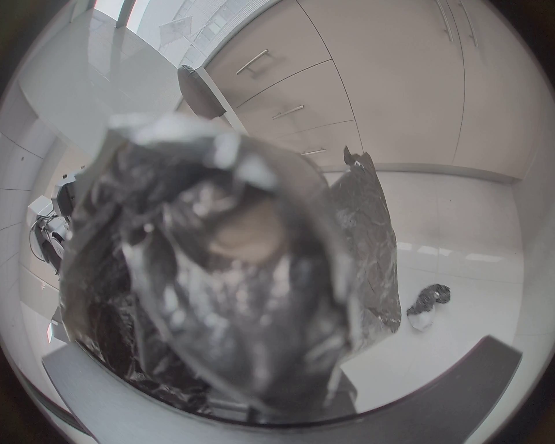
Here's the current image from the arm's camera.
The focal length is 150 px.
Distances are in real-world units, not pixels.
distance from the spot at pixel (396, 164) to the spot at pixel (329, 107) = 41.3 cm
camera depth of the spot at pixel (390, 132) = 40.5 cm
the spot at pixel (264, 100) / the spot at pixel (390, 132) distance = 49.2 cm
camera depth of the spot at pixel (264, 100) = 49.2 cm
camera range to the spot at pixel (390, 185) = 59.1 cm
